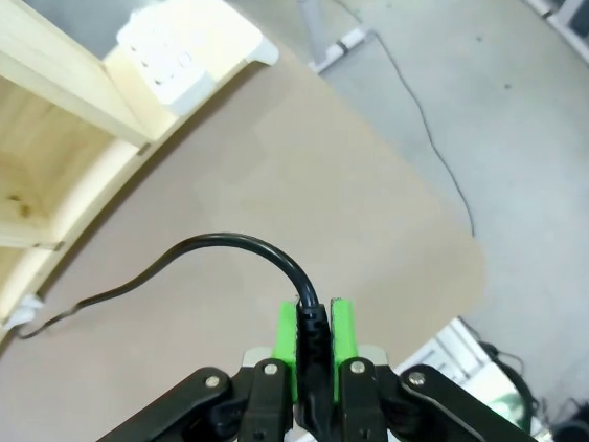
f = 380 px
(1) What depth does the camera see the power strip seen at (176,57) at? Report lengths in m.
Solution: approx. 0.429 metres
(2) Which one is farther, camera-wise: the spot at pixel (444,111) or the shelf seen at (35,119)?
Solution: the spot at pixel (444,111)
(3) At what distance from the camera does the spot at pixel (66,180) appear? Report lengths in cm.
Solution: approx. 46.6 centimetres
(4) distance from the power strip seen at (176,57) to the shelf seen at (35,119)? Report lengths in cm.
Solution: approx. 25.7 centimetres
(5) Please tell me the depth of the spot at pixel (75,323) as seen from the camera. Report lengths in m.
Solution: approx. 0.515 metres
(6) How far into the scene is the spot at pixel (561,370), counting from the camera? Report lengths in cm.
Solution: approx. 112.9 centimetres
